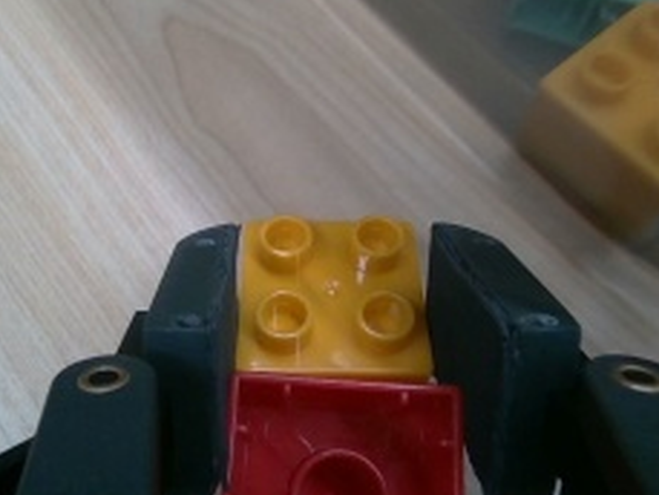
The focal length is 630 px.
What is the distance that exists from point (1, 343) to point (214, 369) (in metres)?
0.069

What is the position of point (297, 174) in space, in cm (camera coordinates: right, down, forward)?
(-0.7, -1.6, 13.5)

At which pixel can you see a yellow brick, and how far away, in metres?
(335, 297), 0.093 metres

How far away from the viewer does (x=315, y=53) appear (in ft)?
0.485

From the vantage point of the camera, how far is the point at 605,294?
126 millimetres

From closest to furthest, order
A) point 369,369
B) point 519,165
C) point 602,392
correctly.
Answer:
point 602,392, point 369,369, point 519,165

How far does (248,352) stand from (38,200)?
7.1cm

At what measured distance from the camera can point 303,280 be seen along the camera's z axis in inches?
3.69

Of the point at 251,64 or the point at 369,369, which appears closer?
the point at 369,369

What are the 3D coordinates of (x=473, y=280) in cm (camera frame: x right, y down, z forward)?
(1.8, 0.4, 8.0)

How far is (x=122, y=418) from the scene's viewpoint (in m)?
0.060

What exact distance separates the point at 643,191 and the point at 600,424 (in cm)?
6.4

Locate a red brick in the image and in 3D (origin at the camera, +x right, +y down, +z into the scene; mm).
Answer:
(341, 479), at (1, 28, 76)

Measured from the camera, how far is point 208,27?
150mm

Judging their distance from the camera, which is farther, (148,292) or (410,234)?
(148,292)

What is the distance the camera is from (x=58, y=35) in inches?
5.82

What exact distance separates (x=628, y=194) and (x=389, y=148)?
48 mm

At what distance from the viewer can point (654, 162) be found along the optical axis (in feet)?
0.362

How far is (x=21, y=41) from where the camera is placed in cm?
14.7
